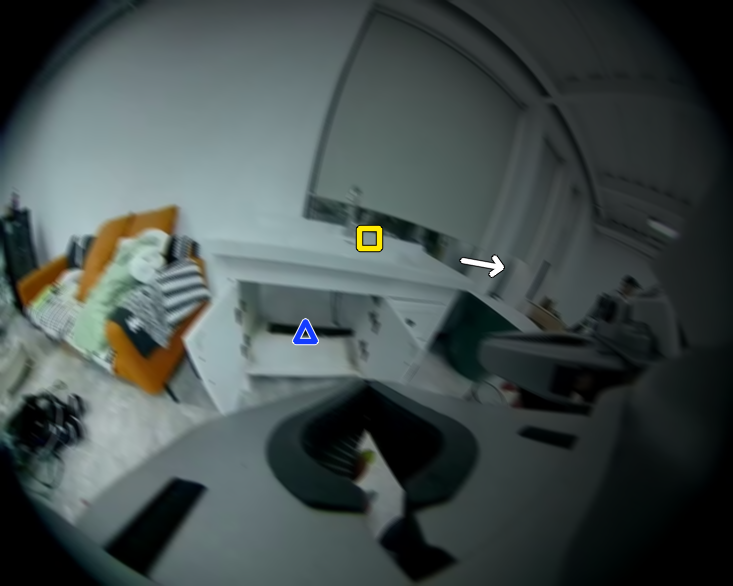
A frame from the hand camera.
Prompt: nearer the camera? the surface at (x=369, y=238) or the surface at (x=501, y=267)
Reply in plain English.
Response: Pretty sure it's the surface at (x=369, y=238).

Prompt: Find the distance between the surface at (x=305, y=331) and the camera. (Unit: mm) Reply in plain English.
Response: Maybe 1198 mm.

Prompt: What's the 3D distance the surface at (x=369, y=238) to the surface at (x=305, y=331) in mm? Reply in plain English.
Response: roughly 780 mm

